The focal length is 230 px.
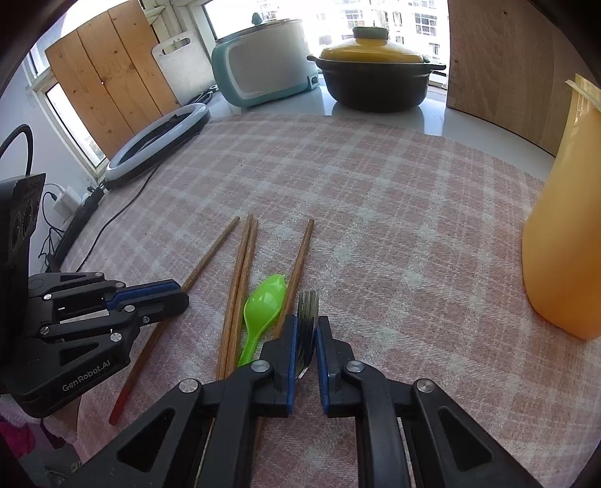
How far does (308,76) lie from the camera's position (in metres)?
0.31

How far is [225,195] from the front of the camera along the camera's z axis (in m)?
0.21

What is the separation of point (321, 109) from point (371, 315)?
0.29 meters

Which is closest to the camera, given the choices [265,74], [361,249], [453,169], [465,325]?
[465,325]

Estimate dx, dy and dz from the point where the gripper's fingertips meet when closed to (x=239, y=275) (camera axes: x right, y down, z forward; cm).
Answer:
(-4.5, -2.6, 2.9)

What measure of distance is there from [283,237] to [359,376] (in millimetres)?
119

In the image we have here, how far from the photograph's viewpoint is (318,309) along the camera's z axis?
135mm

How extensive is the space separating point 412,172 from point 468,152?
9.0 cm

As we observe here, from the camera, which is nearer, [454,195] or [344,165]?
[454,195]

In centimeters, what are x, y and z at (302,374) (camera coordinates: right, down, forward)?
(0.0, 6.3, 11.6)

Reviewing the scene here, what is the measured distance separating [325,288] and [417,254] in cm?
6.6

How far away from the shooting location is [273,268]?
0.514 feet

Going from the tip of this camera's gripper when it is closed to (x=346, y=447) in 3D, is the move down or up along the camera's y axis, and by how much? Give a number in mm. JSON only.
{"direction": "down", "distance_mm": 62}

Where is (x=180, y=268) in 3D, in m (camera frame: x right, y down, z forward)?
(-0.102, 0.007, 0.175)

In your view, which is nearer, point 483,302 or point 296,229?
point 483,302

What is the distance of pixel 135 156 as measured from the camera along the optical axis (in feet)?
0.91

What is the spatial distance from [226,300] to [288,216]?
0.08 m

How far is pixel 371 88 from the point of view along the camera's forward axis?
0.709 ft

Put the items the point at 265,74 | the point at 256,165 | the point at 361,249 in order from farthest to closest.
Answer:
the point at 265,74 → the point at 256,165 → the point at 361,249

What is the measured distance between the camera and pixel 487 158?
0.17 m

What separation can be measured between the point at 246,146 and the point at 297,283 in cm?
19.9

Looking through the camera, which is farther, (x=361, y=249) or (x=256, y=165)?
(x=256, y=165)

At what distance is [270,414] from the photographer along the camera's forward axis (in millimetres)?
64

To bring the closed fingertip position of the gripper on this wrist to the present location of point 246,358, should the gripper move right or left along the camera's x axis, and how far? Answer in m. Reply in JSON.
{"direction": "left", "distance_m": 0.034}

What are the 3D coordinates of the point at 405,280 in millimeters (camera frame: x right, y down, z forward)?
(63, 12, 132)

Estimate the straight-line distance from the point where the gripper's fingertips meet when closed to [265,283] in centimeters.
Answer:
3.8

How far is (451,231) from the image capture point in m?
0.14
